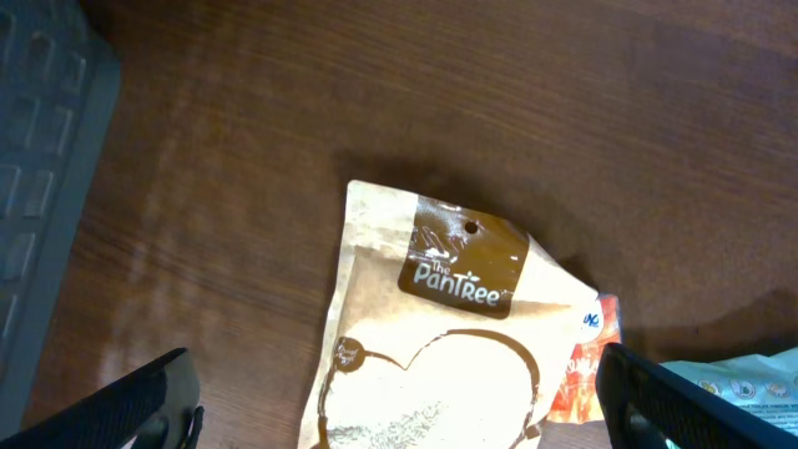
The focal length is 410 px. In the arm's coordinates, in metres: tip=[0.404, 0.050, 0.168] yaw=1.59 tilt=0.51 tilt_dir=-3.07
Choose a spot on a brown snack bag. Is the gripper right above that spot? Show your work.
Brown snack bag: pixel (458, 304)
Spot straight below the gripper: (405, 293)
Offset right in the image ≈ 0.033 m
Offset up in the image ≈ -0.007 m
Image right, in the arm's axes = (cos(yaw), sin(yaw)) = (cos(1.59), sin(1.59)) = (-0.019, 1.000)
Image up, in the arm's axes = (-sin(yaw), cos(yaw)) = (-1.000, -0.019)
Move = offset right * image right + offset up * image up = 0.033 * (-0.019, 1.000) + (-0.007) * (-1.000, -0.019) = (0.006, 0.033) m
Target = tip + move = (0.404, 0.050) + (0.006, 0.033) = (0.410, 0.083) m
Distance to move = sqrt(0.006^2 + 0.033^2) = 0.034 m
Lined up (within 0.02 m)? 0.034 >= 0.02, so no
